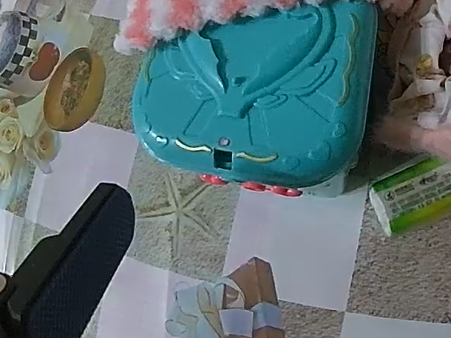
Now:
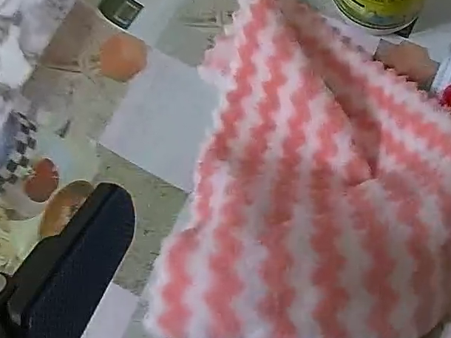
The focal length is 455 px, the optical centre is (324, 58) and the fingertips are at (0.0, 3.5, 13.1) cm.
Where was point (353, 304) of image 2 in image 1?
out of view
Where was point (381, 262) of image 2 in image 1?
out of view
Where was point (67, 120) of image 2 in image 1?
[62, 7]
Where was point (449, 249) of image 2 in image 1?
out of view
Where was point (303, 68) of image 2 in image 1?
out of view
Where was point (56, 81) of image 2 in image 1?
out of view
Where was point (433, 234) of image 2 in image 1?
out of view
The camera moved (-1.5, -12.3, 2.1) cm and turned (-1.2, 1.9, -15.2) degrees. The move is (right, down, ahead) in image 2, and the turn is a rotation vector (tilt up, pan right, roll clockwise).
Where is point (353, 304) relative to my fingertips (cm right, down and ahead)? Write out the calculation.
Same point in image 1: out of view, so can't triangulate
Depth by eye ≈ 13.7 cm
Right of the camera ≈ 1.0 cm
Down from the camera ≈ 8.3 cm
Offset = (right, down, depth) - fingertips = (1.0, 8.3, 13.7) - (0.0, 3.5, 13.1) = (1.0, 4.8, 0.6) cm
Would closing now pinch that exact spot? no
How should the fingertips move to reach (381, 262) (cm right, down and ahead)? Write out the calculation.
Same point in image 1: out of view, so can't triangulate
Depth by eye ≈ 14.7 cm
Right of the camera ≈ 2.0 cm
Down from the camera ≈ 7.1 cm
Offset = (right, down, depth) - fingertips = (2.0, 7.1, 14.7) - (0.0, 3.5, 13.1) = (2.0, 3.6, 1.6) cm
Would closing now pinch that exact spot? no
